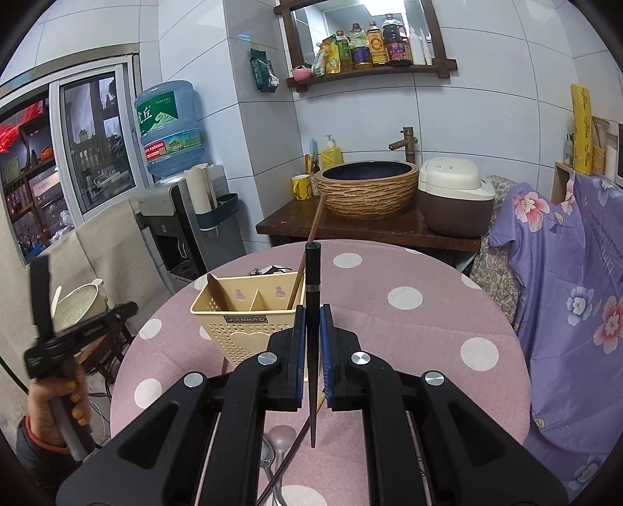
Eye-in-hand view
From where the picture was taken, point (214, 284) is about 12.4in away.
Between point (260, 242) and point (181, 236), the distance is 14.2in.
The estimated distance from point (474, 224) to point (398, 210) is 10.7in.
